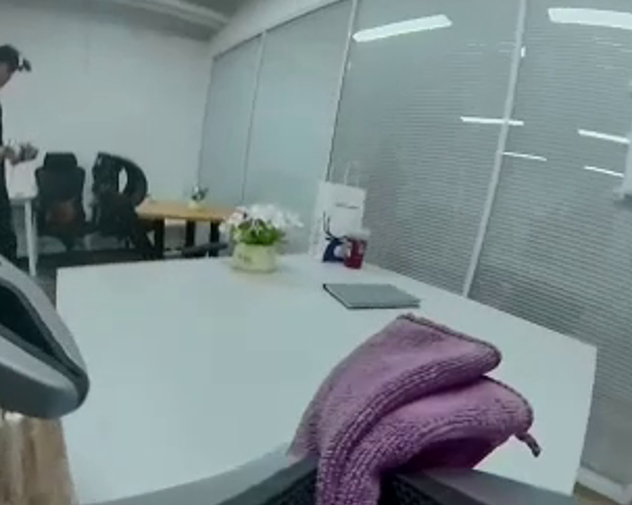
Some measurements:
For this image, determine the depth of the spot at (482, 228). In meters, please. Just the number. 1.36
Tell me the distance between the camera and the spot at (512, 142). In meters, please. Just the number. 1.26
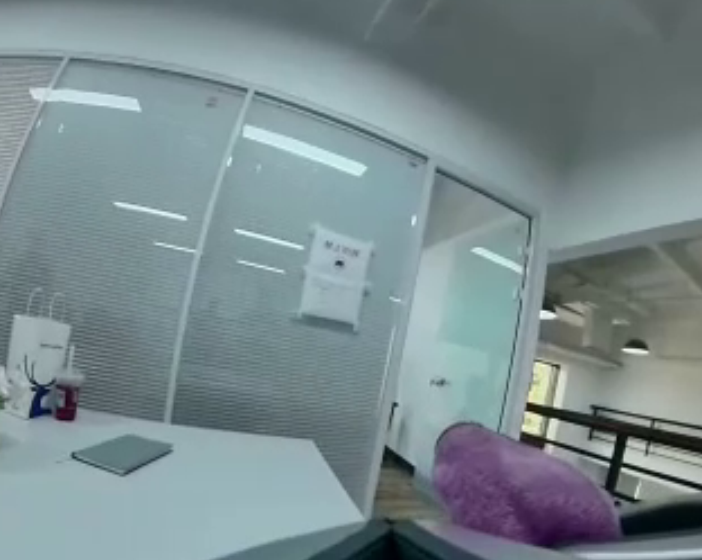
For this image, determine the depth of the spot at (172, 367). In meters, please. Just the number. 1.50
Tell me the distance between the camera and the spot at (570, 538). In meters, please. Just the number. 0.09
